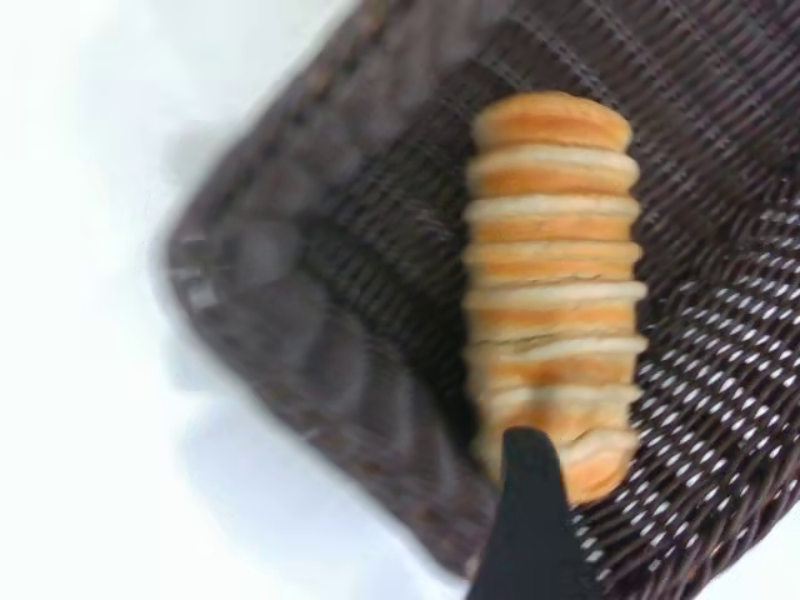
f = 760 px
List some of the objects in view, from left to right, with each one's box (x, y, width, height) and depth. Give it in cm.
1. brown wicker basket: [169, 0, 631, 599], 31.9 cm
2. orange striped bread roll: [464, 92, 182, 412], 26.8 cm

